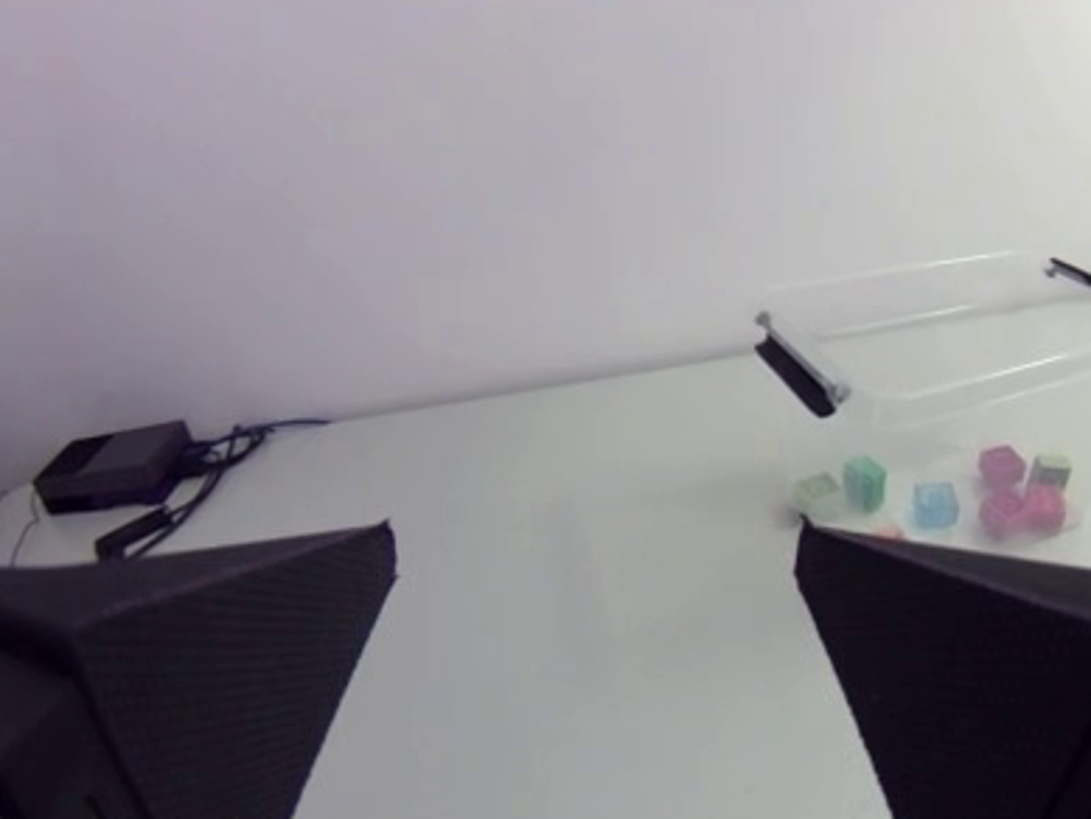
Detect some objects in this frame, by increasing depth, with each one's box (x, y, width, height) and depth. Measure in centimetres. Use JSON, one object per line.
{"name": "green cube", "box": [844, 457, 42, 56], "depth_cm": 32.7}
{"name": "red cube", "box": [979, 446, 47, 45], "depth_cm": 33.6}
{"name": "light blue cube", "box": [914, 482, 45, 48], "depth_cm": 34.2}
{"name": "red cube", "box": [979, 488, 50, 51], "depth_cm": 36.4}
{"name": "red cube", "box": [1024, 482, 42, 51], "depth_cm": 37.2}
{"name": "black power adapter box", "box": [34, 421, 157, 92], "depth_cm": 61.1}

